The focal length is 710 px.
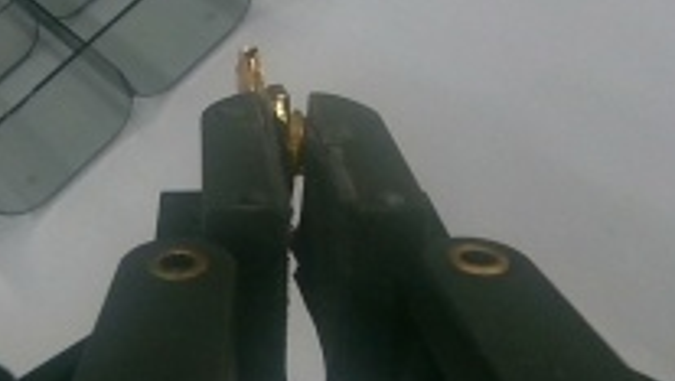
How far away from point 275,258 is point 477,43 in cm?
18.0

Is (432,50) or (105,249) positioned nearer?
(105,249)

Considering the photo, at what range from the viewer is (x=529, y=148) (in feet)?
0.732

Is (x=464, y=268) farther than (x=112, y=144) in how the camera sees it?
No

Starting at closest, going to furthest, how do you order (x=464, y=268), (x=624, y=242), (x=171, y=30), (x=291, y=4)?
1. (x=464, y=268)
2. (x=624, y=242)
3. (x=171, y=30)
4. (x=291, y=4)

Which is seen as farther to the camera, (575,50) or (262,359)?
(575,50)

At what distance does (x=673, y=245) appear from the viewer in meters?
0.205

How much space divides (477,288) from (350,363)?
1.9cm

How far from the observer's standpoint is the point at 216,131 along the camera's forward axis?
0.097m

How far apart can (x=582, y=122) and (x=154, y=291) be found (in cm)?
18.3

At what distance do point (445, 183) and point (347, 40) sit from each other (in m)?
0.065

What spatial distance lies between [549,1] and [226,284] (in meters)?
0.207

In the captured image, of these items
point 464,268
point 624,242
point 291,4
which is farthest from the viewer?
point 291,4

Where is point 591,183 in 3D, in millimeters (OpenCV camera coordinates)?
(72, -2, 216)

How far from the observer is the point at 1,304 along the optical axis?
0.218m

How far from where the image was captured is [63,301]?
216 millimetres

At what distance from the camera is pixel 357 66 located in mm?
244

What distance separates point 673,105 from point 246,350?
18.4 centimetres

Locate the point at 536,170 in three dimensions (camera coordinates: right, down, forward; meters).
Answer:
(0.057, -0.006, 0.219)

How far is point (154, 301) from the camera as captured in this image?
0.068 m

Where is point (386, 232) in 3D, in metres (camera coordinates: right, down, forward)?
(0.005, 0.005, 0.080)

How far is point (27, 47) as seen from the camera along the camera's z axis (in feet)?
0.840

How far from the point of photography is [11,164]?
209 mm
